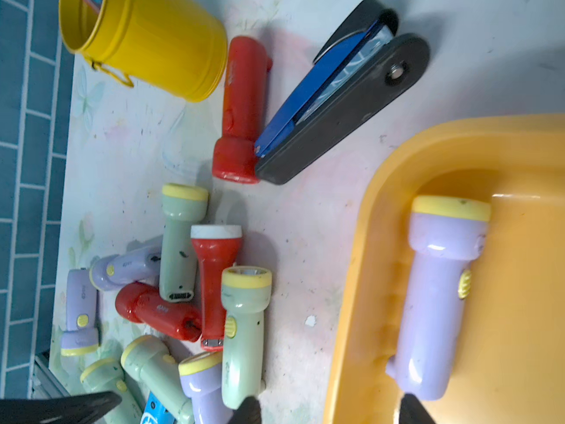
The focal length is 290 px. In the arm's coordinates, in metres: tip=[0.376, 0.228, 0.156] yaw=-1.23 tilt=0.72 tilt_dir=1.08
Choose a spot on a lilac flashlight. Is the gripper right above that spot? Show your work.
Lilac flashlight: pixel (437, 295)
Where the gripper would land: (408, 331)
Error right in the image ≈ 0.018 m
Error up in the image ≈ 0.023 m
Image right, in the arm's axes = (cos(yaw), sin(yaw)) = (cos(-1.23), sin(-1.23)) = (0.334, -0.942)
Image up, in the arm's axes = (-sin(yaw), cos(yaw)) = (0.942, 0.334)
Move = error right * image right + error up * image up = 0.018 * (0.334, -0.942) + 0.023 * (0.942, 0.334) = (0.028, -0.009) m
New position = tip + move = (0.376, 0.228) + (0.028, -0.009) = (0.404, 0.219) m
Length of the move = sqrt(0.028^2 + (-0.009)^2) = 0.029 m
Lined up (within 0.02 m)? 0.029 >= 0.02, so no
